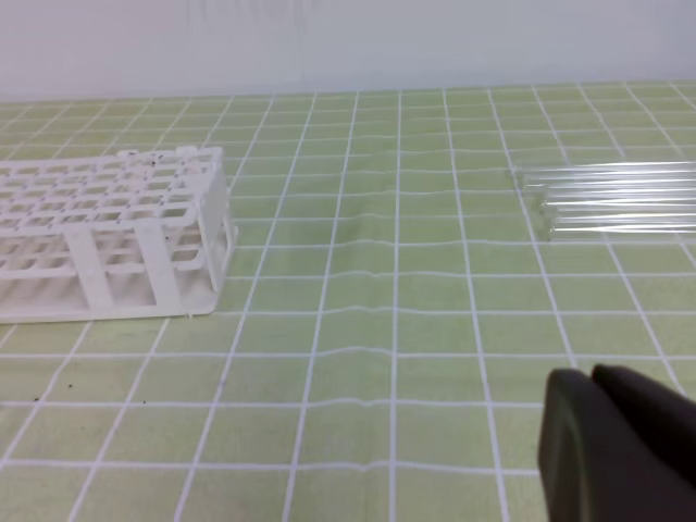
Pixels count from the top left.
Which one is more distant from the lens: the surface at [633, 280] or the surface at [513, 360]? Farther: the surface at [633, 280]
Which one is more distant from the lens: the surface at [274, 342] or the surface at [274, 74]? Farther: the surface at [274, 74]
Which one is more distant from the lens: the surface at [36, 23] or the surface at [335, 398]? Farther: the surface at [36, 23]
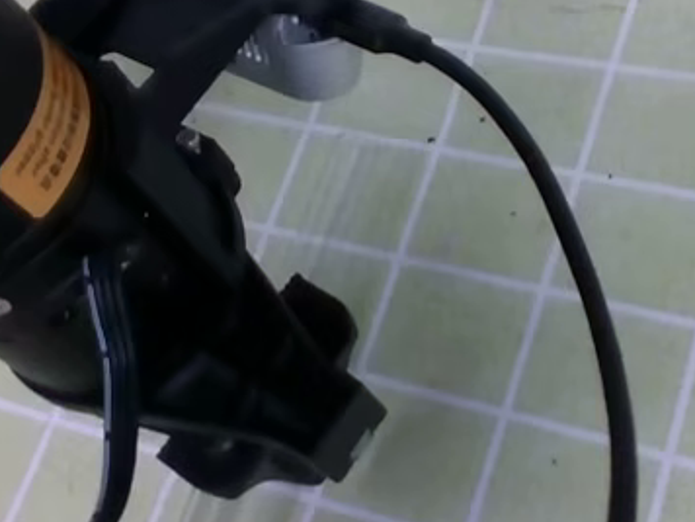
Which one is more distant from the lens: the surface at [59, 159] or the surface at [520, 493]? Farther: the surface at [520, 493]
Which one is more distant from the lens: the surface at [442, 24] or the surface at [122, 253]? Farther: the surface at [442, 24]
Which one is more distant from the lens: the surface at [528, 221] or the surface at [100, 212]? Farther: the surface at [528, 221]
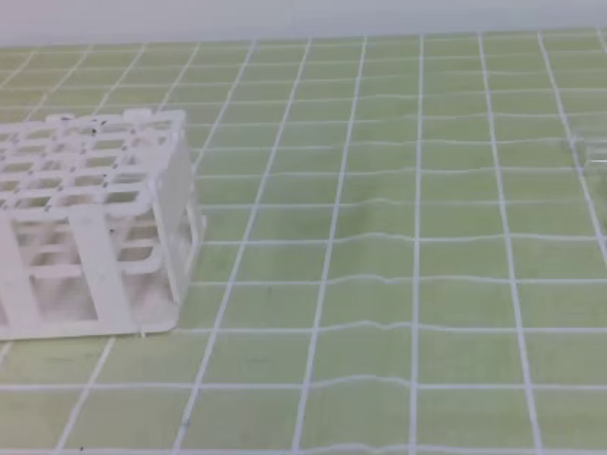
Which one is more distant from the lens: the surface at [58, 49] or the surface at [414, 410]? Farther: the surface at [58, 49]
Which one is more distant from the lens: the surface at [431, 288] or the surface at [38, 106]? Farther: the surface at [38, 106]
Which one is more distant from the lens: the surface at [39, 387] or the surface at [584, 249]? Farther: the surface at [584, 249]
